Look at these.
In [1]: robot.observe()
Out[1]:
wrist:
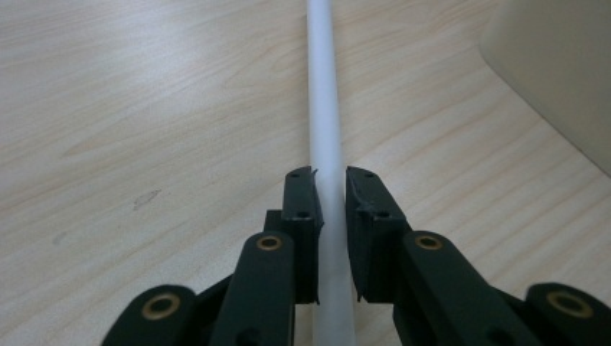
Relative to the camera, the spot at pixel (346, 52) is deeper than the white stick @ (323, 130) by 50 mm.
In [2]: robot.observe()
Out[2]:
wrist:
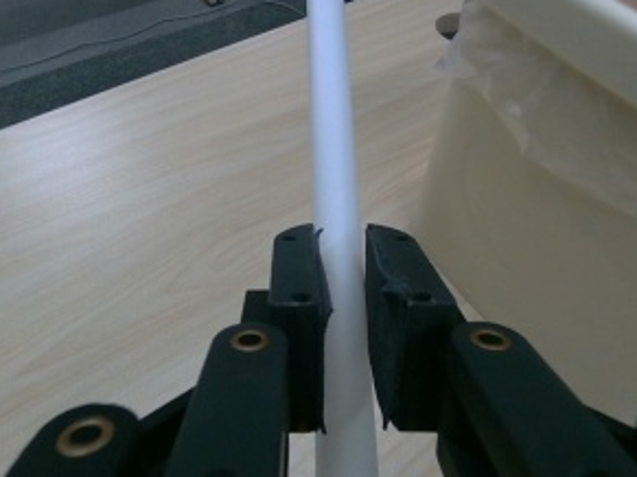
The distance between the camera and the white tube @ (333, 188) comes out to 108 mm.
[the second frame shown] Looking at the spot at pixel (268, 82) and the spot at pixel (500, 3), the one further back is the spot at pixel (268, 82).
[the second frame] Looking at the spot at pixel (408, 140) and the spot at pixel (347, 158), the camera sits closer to the spot at pixel (347, 158).
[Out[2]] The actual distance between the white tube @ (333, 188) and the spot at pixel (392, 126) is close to 226 mm.
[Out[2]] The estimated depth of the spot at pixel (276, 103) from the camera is 325 mm.
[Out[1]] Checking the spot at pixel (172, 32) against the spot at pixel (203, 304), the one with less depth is the spot at pixel (203, 304).
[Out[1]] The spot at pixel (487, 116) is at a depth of 145 mm.
